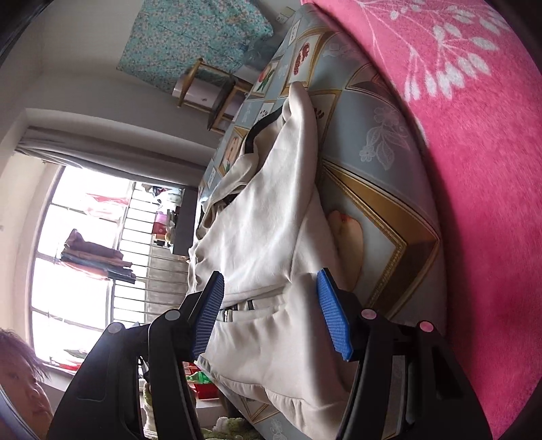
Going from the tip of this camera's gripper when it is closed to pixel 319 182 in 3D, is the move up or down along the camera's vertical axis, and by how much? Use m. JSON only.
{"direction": "up", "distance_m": 0.072}

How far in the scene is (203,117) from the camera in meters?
1.730

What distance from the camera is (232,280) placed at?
0.868 ft

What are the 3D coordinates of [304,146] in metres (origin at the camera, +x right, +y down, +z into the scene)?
(0.031, -0.068, 0.169)

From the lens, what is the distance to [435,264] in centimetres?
8.8

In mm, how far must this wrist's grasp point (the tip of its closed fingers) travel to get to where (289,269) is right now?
39

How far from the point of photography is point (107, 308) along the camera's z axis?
5.852 ft

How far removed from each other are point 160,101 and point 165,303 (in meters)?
2.392

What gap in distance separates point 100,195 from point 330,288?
2.626 metres

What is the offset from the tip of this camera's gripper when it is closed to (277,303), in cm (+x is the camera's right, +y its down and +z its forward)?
(0.8, 4.4, 7.4)

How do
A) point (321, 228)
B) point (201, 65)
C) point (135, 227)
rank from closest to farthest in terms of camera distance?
1. point (321, 228)
2. point (201, 65)
3. point (135, 227)

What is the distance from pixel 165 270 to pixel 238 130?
8.365ft

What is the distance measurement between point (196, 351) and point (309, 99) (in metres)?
0.221

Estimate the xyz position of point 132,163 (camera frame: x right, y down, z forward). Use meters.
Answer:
(-1.177, -0.529, 1.469)

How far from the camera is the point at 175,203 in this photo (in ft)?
5.310

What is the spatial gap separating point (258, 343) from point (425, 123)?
0.852ft

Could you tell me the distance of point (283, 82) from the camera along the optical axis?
32.6cm

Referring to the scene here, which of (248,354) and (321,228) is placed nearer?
(321,228)

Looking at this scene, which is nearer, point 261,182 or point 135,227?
point 261,182

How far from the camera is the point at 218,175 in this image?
532mm

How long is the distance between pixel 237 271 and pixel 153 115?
6.097ft

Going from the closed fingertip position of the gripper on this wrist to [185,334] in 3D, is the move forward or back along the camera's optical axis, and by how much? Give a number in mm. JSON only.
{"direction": "back", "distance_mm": 59}

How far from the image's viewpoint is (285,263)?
170 millimetres

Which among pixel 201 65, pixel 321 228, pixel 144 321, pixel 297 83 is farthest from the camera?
pixel 144 321

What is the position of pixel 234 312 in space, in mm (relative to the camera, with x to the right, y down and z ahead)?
(-49, 126, 275)

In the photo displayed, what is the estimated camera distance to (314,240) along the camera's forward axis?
14.6cm

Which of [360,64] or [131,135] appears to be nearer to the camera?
[360,64]
